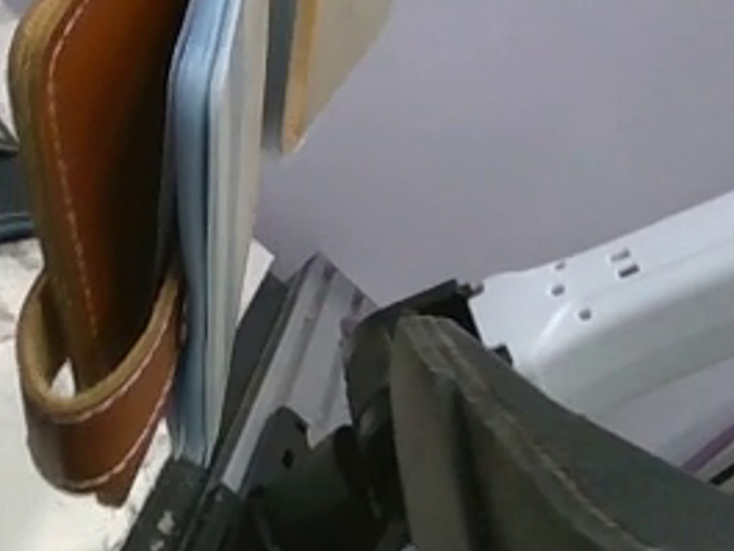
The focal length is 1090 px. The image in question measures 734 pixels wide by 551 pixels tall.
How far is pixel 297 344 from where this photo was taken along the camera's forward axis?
70.0 centimetres

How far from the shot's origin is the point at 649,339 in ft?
1.501

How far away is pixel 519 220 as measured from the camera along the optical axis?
77.7 centimetres

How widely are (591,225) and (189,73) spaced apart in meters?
0.683

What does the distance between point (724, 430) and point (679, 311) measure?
35.7 cm

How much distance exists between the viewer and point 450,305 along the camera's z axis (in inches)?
19.10

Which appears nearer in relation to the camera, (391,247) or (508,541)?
(508,541)

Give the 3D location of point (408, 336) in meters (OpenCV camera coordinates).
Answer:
(0.005, 0.008, 0.142)

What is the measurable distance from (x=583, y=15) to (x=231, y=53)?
2.101 ft

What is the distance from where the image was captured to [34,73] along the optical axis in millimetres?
101

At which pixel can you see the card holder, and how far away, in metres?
[123, 78], 0.116 metres

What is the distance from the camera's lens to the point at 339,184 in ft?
2.572

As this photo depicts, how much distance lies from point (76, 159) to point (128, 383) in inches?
1.19

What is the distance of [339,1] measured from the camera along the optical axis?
0.671ft

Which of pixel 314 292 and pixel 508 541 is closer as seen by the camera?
pixel 508 541

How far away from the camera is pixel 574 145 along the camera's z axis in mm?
751

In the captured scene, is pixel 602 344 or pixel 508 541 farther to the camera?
pixel 602 344

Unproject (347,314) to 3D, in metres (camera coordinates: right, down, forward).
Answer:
(-0.016, 0.027, 0.786)
